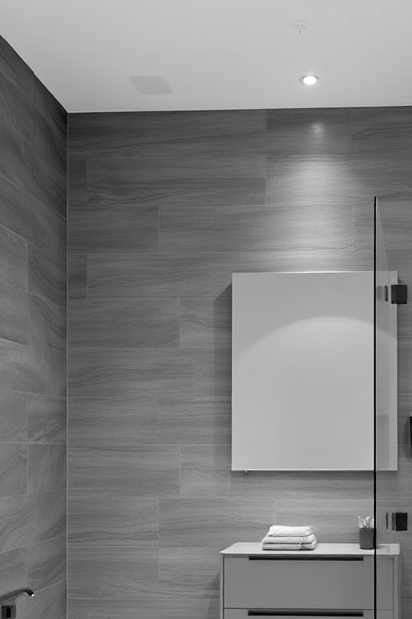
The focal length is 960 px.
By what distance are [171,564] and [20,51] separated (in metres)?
2.43

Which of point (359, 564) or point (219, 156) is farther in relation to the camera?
point (219, 156)

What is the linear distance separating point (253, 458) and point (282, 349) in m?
0.54

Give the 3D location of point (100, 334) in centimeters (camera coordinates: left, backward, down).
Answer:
(53, -482, 13)

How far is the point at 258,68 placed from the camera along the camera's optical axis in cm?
435

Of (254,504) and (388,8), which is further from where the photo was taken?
(254,504)

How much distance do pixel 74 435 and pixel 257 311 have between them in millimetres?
1105

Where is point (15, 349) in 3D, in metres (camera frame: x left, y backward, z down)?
(0.80, -4.07, 0.18)

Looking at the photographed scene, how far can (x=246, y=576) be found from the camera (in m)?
4.11

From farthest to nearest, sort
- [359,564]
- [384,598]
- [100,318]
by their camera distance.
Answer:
[100,318] → [359,564] → [384,598]

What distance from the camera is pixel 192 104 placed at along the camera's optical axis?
4801 mm

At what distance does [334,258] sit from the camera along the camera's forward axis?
4.68 metres

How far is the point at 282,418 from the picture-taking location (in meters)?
4.55

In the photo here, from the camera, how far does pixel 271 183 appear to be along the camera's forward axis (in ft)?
15.7

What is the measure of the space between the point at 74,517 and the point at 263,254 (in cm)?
160

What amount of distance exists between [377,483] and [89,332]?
190 cm

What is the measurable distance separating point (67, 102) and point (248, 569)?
2.41 m

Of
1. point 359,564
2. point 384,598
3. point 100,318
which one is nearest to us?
point 384,598

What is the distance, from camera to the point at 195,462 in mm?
4649

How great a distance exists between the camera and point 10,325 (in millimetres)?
4031

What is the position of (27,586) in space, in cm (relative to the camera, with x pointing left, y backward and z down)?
(78, -409, 120)

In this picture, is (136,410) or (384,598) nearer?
(384,598)

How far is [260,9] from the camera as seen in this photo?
12.4ft
